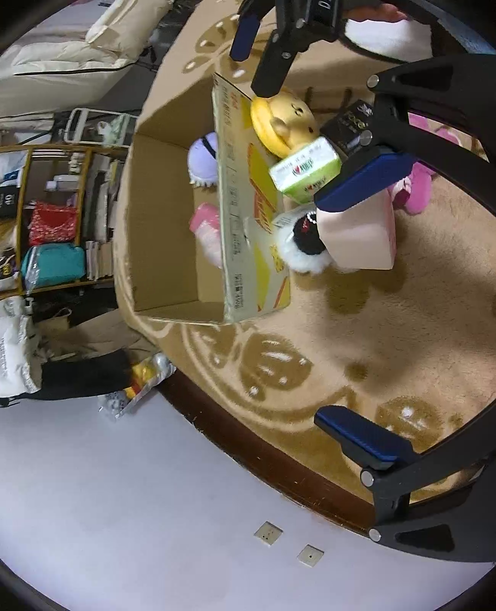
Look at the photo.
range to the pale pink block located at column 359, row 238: 5.5 inches
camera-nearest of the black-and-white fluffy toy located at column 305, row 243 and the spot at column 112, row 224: the black-and-white fluffy toy located at column 305, row 243
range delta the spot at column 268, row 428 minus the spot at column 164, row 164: 2.0 inches
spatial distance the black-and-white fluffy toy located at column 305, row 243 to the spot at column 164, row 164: 9.0 inches
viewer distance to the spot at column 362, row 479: 2.4 inches
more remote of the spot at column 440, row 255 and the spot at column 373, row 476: the spot at column 440, row 255
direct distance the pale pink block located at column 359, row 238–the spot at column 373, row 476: 5.4 inches
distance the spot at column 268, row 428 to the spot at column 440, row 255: 12.2 inches
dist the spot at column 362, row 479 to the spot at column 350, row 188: 4.4 inches
